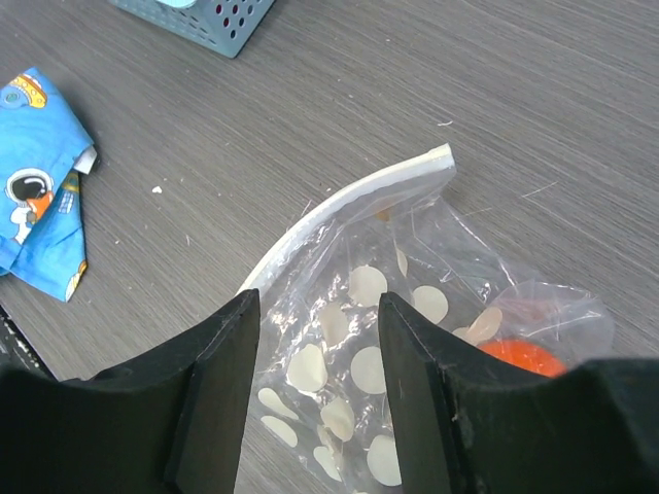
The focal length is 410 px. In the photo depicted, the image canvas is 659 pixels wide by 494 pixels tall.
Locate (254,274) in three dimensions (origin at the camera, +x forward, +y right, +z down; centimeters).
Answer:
(26.2, -4.5, 1.5)

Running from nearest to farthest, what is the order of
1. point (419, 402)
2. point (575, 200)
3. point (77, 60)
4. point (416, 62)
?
point (419, 402), point (575, 200), point (416, 62), point (77, 60)

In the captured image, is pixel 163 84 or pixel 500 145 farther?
pixel 163 84

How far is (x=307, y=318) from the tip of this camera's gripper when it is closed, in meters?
0.100

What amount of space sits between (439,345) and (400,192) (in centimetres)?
17.3

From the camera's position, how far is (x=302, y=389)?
0.763 ft

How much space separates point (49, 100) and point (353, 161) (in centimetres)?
31.3

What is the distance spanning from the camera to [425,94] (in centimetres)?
35.1

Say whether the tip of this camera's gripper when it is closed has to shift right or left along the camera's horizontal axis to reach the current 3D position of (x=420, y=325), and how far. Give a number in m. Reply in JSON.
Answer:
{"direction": "right", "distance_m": 0.028}

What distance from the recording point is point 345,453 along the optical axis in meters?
0.235

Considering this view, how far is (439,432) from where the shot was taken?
0.073 m

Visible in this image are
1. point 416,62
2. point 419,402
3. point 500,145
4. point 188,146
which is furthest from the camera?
point 188,146

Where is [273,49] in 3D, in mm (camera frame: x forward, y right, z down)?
(399, -50, -200)

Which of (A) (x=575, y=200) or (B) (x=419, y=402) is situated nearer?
(B) (x=419, y=402)

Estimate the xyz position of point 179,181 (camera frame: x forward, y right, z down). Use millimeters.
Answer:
(388, -139, -67)

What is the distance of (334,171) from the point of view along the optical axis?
1.159ft

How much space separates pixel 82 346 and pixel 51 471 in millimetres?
386

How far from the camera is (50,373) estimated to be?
0.372 meters

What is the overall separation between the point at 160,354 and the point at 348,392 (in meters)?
0.177

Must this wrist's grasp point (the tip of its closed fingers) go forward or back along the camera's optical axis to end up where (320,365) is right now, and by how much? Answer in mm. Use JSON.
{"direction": "forward", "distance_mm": 84}

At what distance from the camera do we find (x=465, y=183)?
324 mm

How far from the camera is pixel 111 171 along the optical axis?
40.9 centimetres

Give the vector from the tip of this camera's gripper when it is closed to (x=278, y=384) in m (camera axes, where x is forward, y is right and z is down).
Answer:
(0.091, -0.025, 0.061)

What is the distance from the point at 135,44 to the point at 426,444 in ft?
1.660

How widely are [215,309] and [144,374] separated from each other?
28.2cm

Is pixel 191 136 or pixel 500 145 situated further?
pixel 191 136

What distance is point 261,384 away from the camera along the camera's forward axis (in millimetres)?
249
